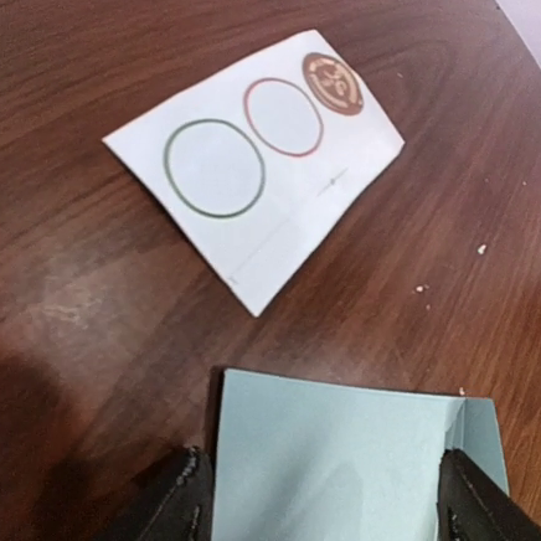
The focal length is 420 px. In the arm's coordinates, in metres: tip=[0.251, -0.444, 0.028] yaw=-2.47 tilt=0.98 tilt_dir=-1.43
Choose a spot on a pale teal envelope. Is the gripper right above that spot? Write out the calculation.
Pale teal envelope: pixel (324, 460)
Spot straight below the gripper: (280, 463)
Offset right in the image ≈ 0.016 m
Offset up in the image ≈ 0.000 m
Image right, in the arm's axes = (cos(yaw), sin(yaw)) = (cos(-2.47), sin(-2.47)) = (-0.783, -0.622)
Image up, in the arm's axes = (-sin(yaw), cos(yaw)) = (0.622, -0.783)
Move = offset right × image right + offset up × image up = 0.016 × (-0.783, -0.622) + 0.000 × (0.622, -0.783) = (-0.013, -0.010) m
Target = tip + move = (0.251, -0.444) + (-0.013, -0.010) = (0.238, -0.454) m
Distance to move = √((-0.013)² + (-0.010)²) = 0.016 m
Lined up (within 0.02 m)? 0.016 < 0.02, so yes
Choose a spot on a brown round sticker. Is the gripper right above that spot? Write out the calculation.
Brown round sticker: pixel (331, 82)
Spot straight below the gripper: (280, 463)
Offset right in the image ≈ 0.015 m
Offset up in the image ≈ 0.144 m
Image right, in the arm's axes = (cos(yaw), sin(yaw)) = (cos(-2.47), sin(-2.47)) = (-0.783, -0.622)
Image up, in the arm's axes = (-sin(yaw), cos(yaw)) = (0.622, -0.783)
Move = offset right × image right + offset up × image up = 0.015 × (-0.783, -0.622) + 0.144 × (0.622, -0.783) = (0.078, -0.122) m
Target = tip + move = (0.251, -0.444) + (0.078, -0.122) = (0.329, -0.566) m
Distance to move = √(0.078² + (-0.122)²) = 0.145 m
Lined up (within 0.02 m)? 0.145 ≥ 0.02, so no
